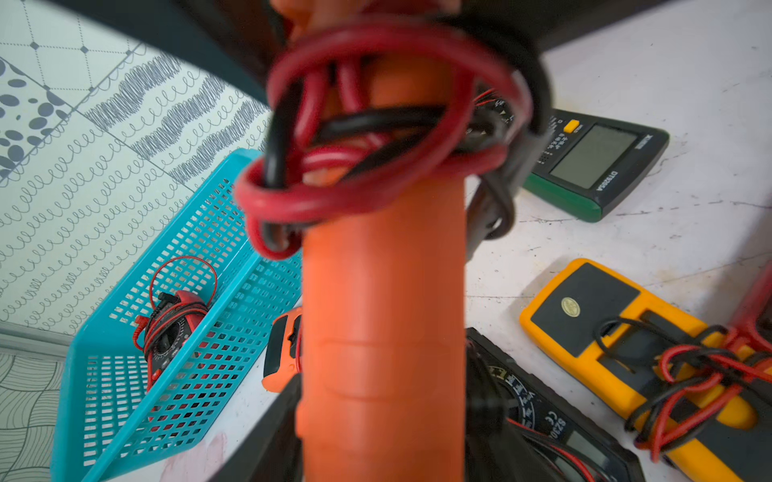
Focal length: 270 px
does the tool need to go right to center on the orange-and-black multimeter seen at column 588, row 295 Yep
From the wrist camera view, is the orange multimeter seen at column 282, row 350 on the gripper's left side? Yep
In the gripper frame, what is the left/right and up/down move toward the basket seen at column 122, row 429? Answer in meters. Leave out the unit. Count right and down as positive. [-0.223, 0.157]
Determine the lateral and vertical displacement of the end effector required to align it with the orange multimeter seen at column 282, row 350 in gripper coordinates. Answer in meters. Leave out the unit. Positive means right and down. [-0.096, 0.127]
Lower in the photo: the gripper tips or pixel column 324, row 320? The gripper tips
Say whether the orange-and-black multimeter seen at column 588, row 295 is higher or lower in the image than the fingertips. Higher
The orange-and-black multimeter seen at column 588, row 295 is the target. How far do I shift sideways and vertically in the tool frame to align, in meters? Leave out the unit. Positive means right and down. [0.137, 0.026]
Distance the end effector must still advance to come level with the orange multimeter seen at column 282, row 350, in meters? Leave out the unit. 0.127
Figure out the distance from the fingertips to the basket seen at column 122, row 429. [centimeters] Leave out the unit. 28.3
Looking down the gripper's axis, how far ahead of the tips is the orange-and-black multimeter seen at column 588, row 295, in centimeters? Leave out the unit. 8.0
